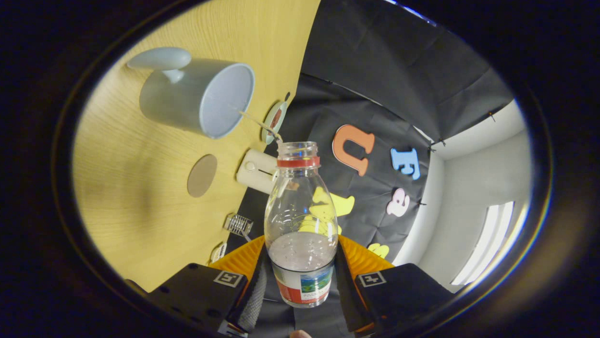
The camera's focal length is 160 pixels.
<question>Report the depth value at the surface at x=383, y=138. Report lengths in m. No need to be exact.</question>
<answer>1.06 m</answer>
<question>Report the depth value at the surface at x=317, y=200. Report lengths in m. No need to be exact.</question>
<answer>0.10 m</answer>
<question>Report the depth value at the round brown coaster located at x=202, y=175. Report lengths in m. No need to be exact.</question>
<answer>0.28 m</answer>
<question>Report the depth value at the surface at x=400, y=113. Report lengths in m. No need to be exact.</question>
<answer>1.03 m</answer>
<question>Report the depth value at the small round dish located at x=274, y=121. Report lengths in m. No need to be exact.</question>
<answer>0.57 m</answer>
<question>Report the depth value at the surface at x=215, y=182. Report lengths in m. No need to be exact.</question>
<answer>0.37 m</answer>
